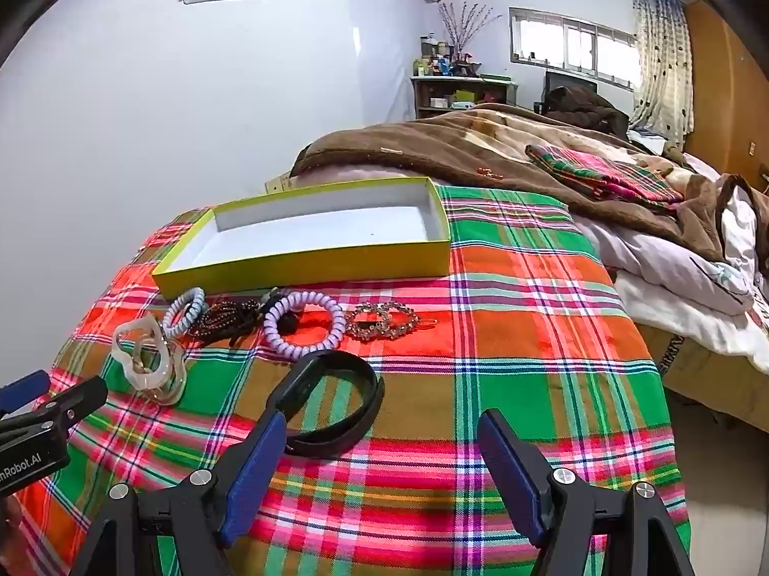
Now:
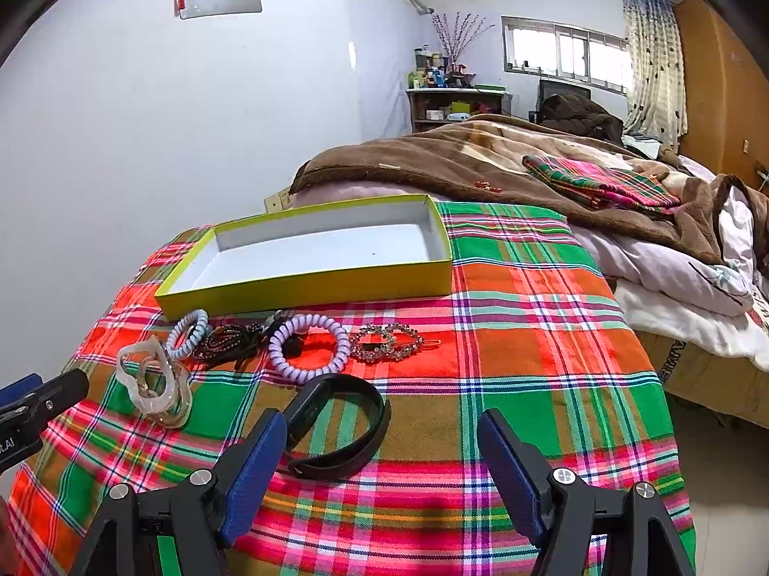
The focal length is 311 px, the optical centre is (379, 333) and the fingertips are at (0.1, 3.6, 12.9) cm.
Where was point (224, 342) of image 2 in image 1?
[219, 320]
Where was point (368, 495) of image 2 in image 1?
[360, 473]
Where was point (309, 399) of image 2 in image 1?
[302, 375]
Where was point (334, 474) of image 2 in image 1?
[325, 450]
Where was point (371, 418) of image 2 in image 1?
[364, 395]
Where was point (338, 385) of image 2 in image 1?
[332, 362]
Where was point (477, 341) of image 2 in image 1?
[474, 322]
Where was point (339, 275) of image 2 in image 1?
[337, 254]
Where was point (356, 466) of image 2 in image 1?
[348, 443]
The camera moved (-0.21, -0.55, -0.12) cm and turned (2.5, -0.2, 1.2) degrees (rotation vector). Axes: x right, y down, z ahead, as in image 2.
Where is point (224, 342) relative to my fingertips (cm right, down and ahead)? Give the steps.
In image 1: (219, 320)
Lens distortion: too large to triangulate
Estimated depth ≈ 21.8 cm
Right of the camera ≈ -11.9 cm
Down from the camera ≈ 0.7 cm
From the fingertips = (right, down, depth) − fingertips = (-11.9, 0.7, 21.8) − (0.1, 3.6, 12.9) = (-12.0, -2.9, 8.9) cm
Between the fingers? no
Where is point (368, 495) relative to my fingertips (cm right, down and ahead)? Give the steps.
In image 1: (360, 473)
Lens distortion: too large to triangulate
Estimated depth ≈ 14.0 cm
Right of the camera ≈ -0.5 cm
Down from the camera ≈ 8.1 cm
From the fingertips = (right, down, depth) − fingertips = (-0.5, 8.1, 14.0) − (0.1, 3.6, 12.9) = (-0.6, 4.5, 1.1) cm
Between the fingers? no
